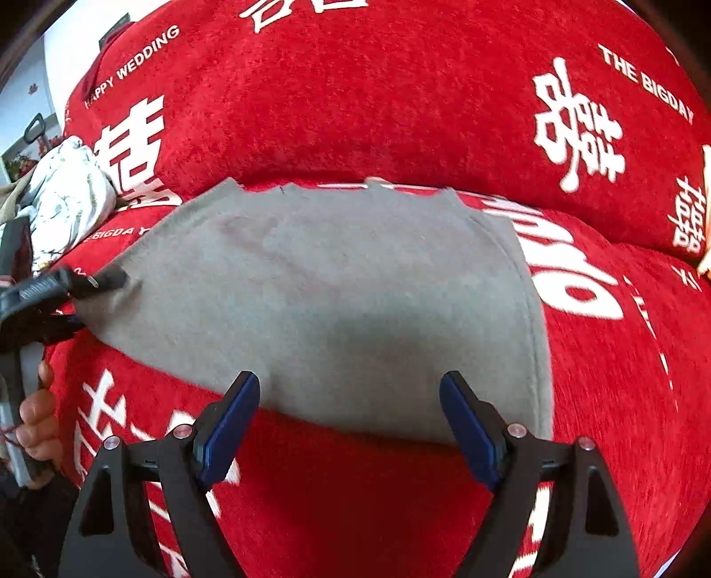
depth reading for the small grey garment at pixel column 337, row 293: 18.6 cm.
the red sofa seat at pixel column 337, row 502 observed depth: 10.6 cm.
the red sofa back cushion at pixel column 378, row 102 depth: 27.7 cm.
